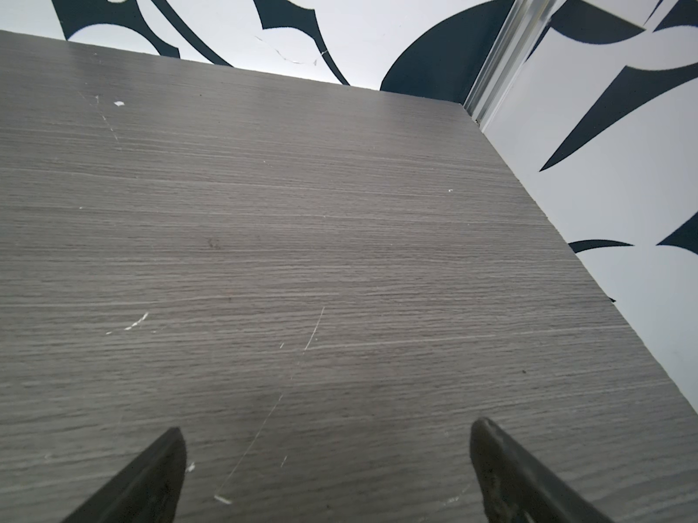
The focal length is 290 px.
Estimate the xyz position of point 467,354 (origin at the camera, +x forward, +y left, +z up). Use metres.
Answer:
(0.181, -0.071, -0.053)

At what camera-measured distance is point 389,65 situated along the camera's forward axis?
15.23 inches

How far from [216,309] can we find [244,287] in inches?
0.74

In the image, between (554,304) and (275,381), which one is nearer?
(275,381)

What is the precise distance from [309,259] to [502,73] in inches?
15.16

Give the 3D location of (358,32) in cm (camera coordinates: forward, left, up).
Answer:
(35.5, -1.1, 26.1)

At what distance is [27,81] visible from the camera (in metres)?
0.247

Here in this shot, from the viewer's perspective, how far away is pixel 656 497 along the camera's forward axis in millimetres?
157

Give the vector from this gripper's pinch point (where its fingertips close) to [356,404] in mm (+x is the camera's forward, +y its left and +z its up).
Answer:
(52, -8, -17)

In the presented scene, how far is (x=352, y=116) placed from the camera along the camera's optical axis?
33.6 cm

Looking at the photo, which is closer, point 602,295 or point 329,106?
point 602,295

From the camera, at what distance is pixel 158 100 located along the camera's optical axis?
0.892 ft

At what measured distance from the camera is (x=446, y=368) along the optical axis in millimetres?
171

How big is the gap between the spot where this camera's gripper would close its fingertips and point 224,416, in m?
0.065

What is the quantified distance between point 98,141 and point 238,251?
14.8 centimetres

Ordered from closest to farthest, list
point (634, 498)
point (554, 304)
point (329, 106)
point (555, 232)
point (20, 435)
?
point (20, 435)
point (634, 498)
point (554, 304)
point (555, 232)
point (329, 106)

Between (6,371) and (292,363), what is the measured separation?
0.123 m

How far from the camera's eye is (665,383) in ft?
0.676

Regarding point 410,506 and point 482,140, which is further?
point 482,140

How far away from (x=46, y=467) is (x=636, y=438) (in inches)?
11.40

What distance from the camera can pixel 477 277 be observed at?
224 millimetres

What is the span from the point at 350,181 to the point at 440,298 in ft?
0.399

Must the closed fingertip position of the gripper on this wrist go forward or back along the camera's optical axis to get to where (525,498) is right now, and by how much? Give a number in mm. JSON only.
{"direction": "back", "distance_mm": 25}

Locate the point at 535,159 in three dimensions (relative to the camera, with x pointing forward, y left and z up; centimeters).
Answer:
(37.2, -23.1, 11.8)

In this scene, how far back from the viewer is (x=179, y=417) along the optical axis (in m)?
0.126

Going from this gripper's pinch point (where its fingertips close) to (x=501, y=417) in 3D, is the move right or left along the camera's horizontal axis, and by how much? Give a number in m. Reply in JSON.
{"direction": "right", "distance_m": 0.087}

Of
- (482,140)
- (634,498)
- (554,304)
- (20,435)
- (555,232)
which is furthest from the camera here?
(482,140)
